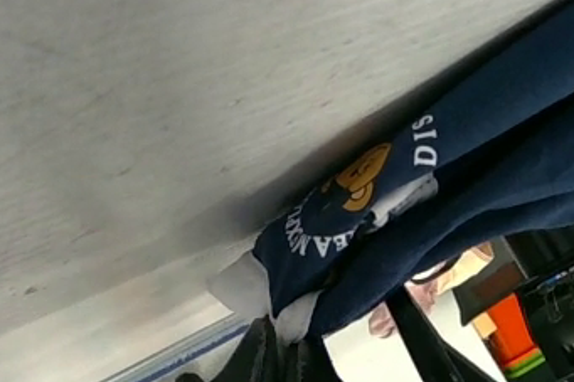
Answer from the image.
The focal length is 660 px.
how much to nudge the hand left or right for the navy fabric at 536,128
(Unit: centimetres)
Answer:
Right 5.4 centimetres
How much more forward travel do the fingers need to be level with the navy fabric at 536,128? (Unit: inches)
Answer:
1.3 inches
